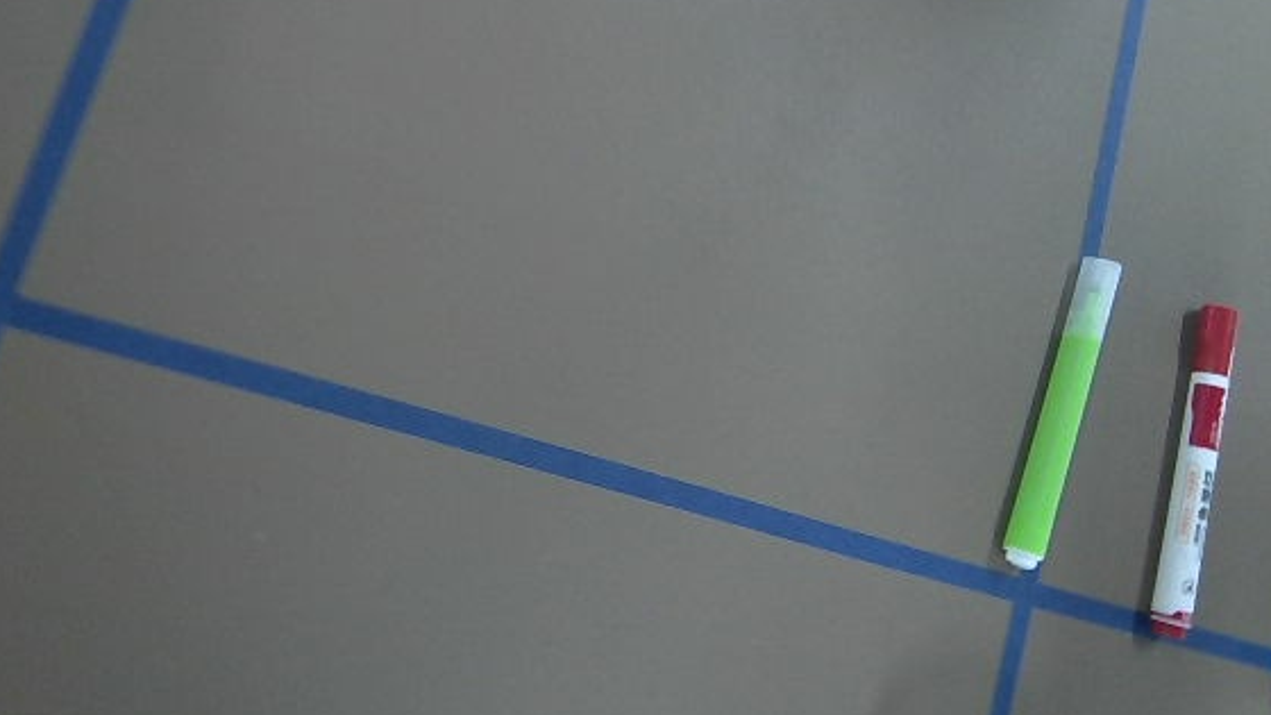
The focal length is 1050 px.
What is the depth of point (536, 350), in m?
0.378
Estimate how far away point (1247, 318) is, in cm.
48.5
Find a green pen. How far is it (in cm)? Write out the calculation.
Position in the image: (1051, 450)
Edge pixels: (1019, 568), (1103, 259)
Apparent span = √((1103 − 1019)² + (568 − 259)²) = 320 px
True span ≈ 13.5 cm
Depth = focal length × true span / apparent span = 1050 × 13.5 / 320 = 44.3 cm
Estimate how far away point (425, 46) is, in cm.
37.3
